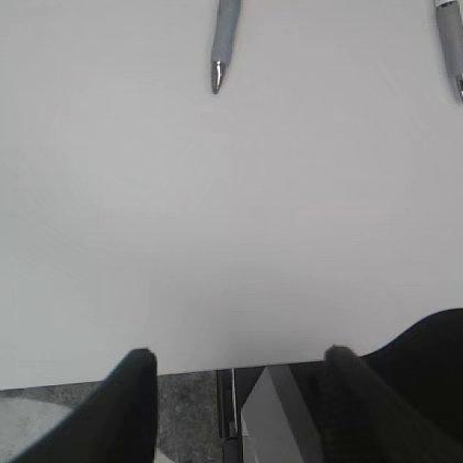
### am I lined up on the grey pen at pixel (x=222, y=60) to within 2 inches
no

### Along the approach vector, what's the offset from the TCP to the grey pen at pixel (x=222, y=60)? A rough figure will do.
8 inches more.

